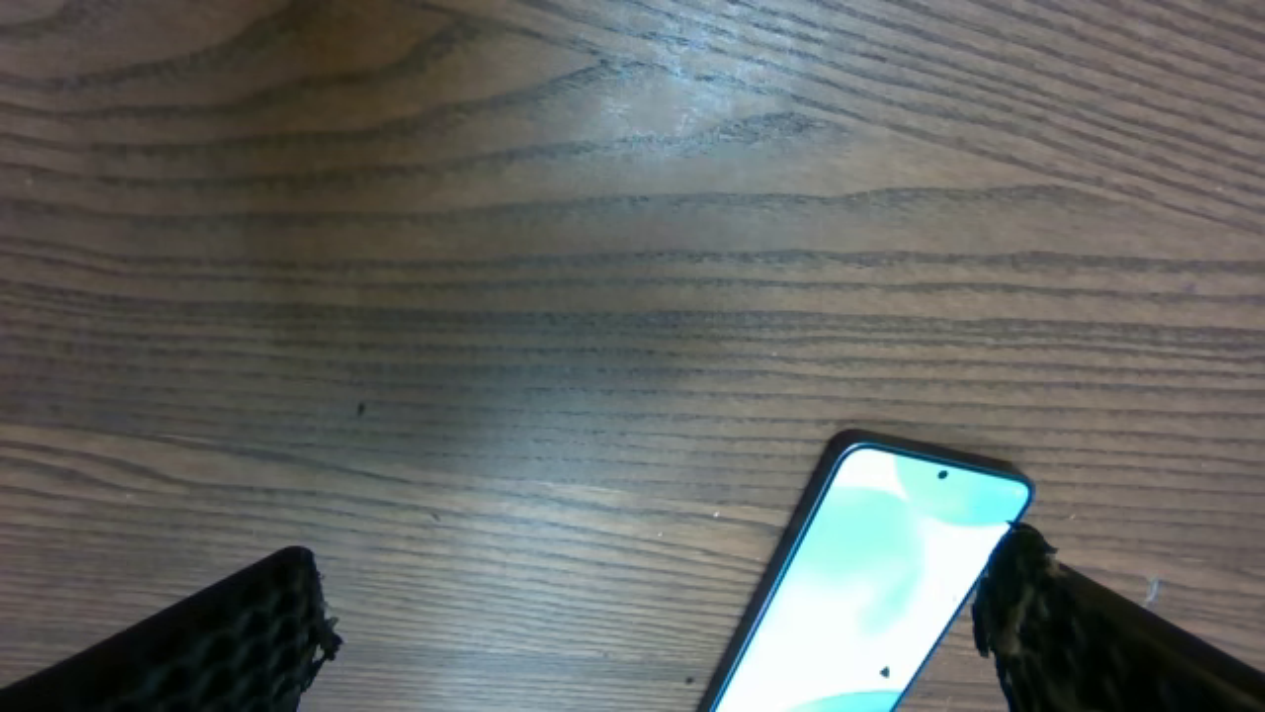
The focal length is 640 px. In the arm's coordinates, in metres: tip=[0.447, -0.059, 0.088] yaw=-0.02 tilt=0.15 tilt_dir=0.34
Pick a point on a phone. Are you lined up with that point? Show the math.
Phone: at (912, 505)
Spot straight below the gripper: (583, 348)
Offset right in the picture ≈ 0.106 m
Offset up in the picture ≈ -0.058 m
Picture right, in the arm's axes = (cos(yaw), sin(yaw)) = (cos(-0.02), sin(-0.02)) = (1.000, -0.020)
Picture up, in the arm's axes = (-sin(yaw), cos(yaw)) = (0.020, 1.000)
Move = offset right × picture right + offset up × picture up = 0.106 × (1.000, -0.020) + (-0.058) × (0.020, 1.000) = (0.105, -0.060) m
Target = tip + move = (0.447, -0.059) + (0.105, -0.060) = (0.552, -0.119) m
Length of the move = √(0.105² + (-0.060)²) = 0.121 m
Lined up (within 0.02 m)? 0.121 ≥ 0.02, so no
